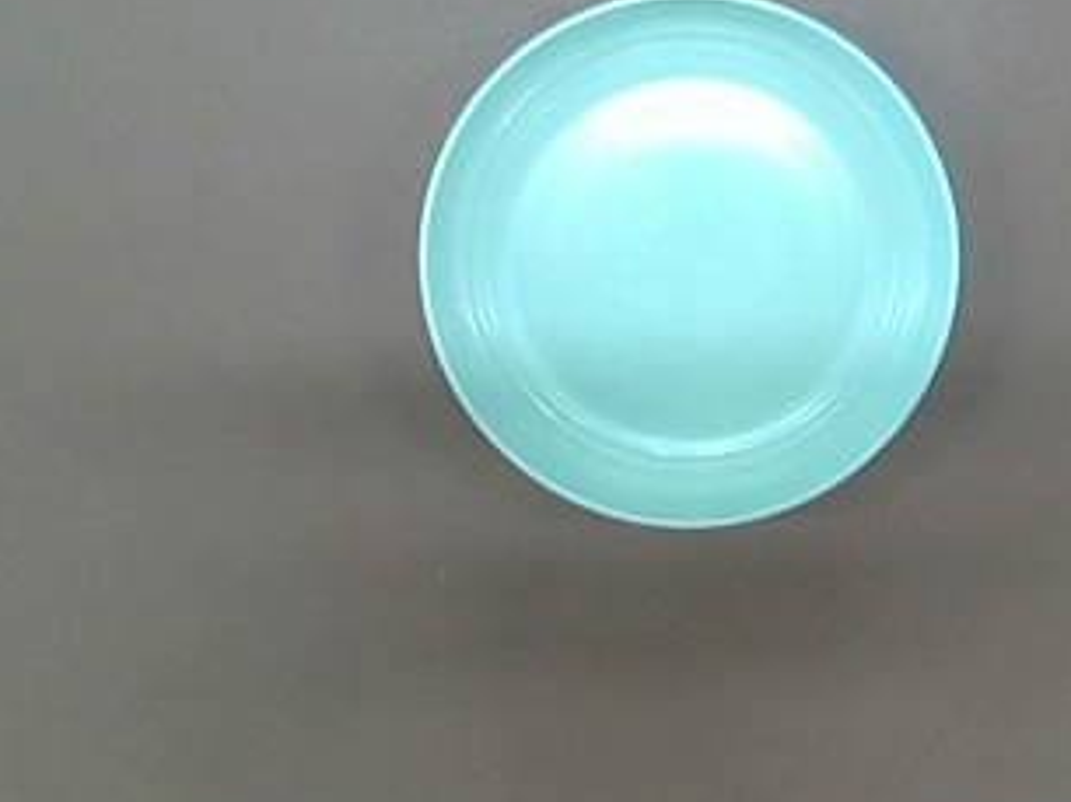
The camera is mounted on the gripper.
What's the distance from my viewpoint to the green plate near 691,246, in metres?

0.515 m

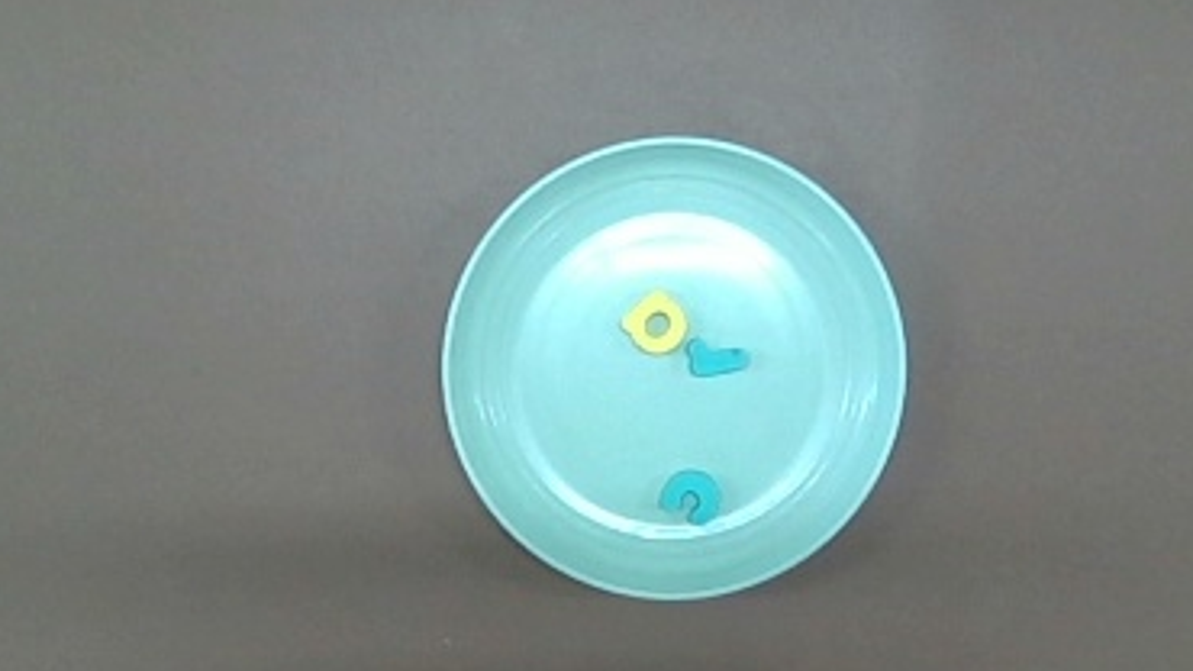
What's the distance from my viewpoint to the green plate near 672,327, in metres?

0.547 m

